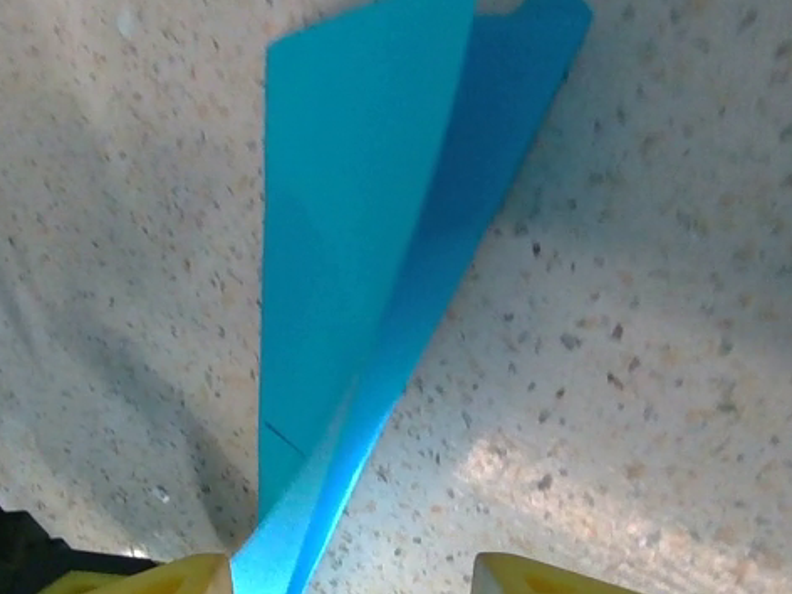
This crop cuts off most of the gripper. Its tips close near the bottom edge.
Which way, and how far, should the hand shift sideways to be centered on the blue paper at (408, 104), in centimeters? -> 1.4 centimeters right.
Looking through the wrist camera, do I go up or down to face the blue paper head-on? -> Up.
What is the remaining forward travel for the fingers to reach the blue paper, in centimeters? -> 9.1 centimeters.
